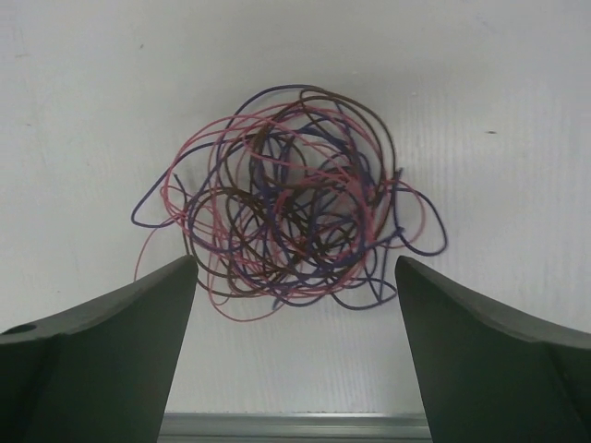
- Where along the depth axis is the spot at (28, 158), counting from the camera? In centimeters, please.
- 25.2 cm
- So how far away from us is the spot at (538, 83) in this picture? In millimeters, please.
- 197 mm
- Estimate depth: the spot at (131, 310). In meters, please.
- 0.092 m
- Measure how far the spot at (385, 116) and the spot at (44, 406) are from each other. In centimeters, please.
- 20.1 cm
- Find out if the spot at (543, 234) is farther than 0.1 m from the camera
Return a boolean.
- True
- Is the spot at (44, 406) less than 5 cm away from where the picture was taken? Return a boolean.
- False
